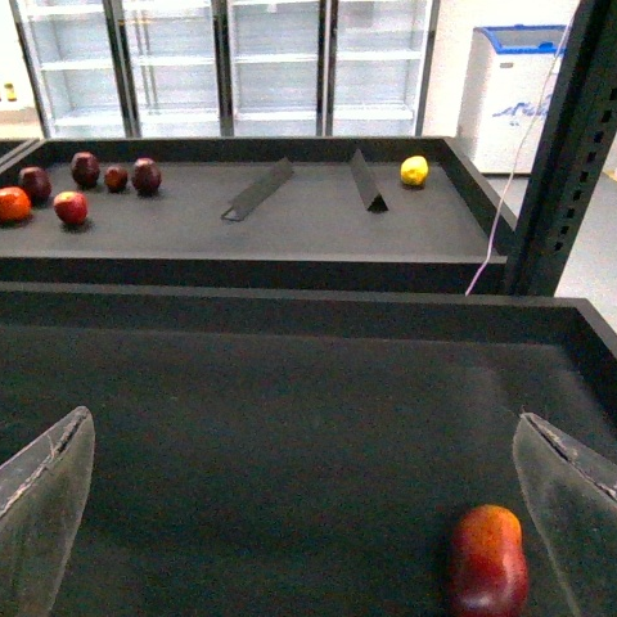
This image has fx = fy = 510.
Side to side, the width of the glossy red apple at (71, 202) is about 2.8 in.
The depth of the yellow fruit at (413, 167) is 51.3 in.
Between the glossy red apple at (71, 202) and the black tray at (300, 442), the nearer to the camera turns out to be the black tray.
